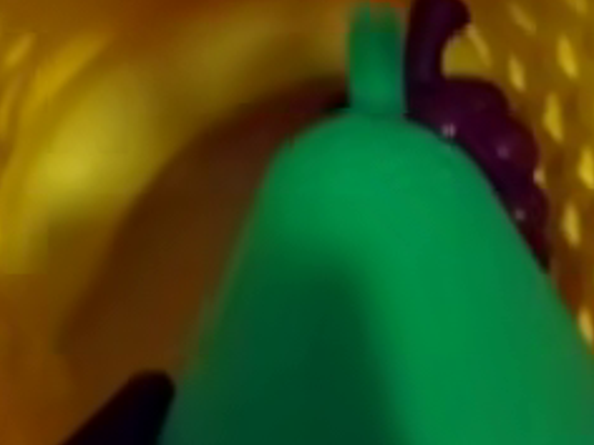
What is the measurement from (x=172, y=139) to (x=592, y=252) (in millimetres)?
108

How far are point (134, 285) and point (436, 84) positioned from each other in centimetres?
8.6

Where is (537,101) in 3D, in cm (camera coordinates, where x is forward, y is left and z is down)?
(24.2, -6.1, -3.1)

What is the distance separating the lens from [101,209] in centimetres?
22.8

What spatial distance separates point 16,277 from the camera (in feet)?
0.719

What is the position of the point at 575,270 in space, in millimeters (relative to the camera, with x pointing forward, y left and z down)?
(248, -72, 13)

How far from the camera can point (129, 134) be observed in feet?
0.745

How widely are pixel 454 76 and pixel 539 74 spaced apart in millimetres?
22

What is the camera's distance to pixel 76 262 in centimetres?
22.7

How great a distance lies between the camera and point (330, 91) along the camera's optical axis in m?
0.240

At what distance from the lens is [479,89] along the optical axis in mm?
231

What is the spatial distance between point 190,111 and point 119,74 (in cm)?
1.9

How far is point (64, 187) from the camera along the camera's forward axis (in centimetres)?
22.6

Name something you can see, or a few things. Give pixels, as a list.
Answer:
- green pear [391, 395]

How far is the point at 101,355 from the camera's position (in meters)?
0.228
